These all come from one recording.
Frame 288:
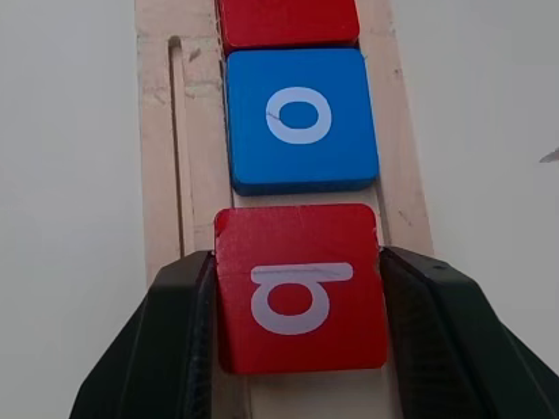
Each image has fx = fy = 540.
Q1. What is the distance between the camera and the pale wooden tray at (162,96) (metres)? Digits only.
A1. 0.12

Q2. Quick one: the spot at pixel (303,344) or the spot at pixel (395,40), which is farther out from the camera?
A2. spot at pixel (395,40)

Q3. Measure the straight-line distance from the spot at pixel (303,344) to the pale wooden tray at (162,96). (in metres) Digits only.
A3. 0.06

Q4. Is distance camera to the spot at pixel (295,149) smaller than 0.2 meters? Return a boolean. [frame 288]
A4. True

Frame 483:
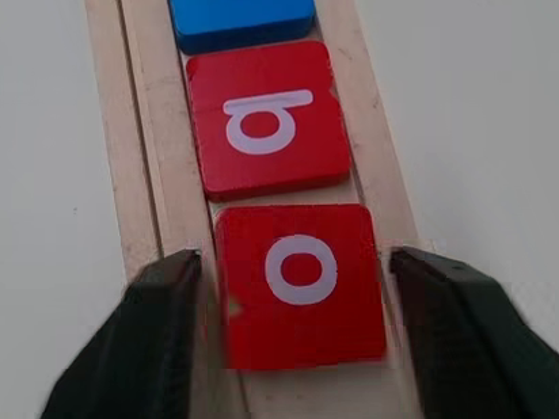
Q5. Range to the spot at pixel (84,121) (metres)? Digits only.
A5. 0.13

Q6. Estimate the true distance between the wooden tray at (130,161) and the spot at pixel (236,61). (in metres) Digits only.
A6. 0.03

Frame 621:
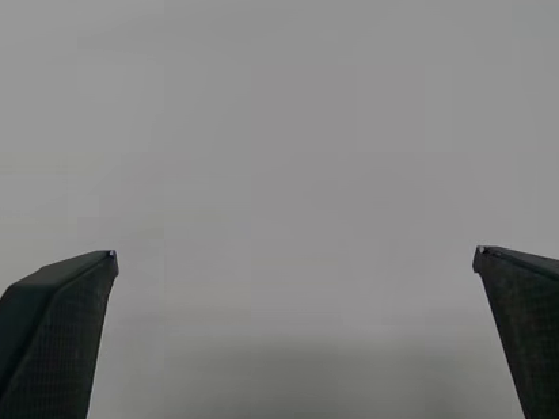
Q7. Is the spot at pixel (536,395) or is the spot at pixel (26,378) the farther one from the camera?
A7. spot at pixel (536,395)

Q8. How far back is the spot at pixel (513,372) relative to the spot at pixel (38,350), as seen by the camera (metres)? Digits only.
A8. 0.03

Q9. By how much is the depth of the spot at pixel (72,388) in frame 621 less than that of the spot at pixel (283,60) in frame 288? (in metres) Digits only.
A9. 0.04

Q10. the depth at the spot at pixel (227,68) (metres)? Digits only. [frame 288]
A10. 0.11

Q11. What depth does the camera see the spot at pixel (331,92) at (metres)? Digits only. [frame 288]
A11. 0.11

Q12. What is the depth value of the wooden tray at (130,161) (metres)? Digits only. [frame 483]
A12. 0.11

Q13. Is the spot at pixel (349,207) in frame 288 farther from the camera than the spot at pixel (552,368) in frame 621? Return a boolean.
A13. True

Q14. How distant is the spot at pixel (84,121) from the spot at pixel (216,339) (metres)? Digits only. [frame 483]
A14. 0.06

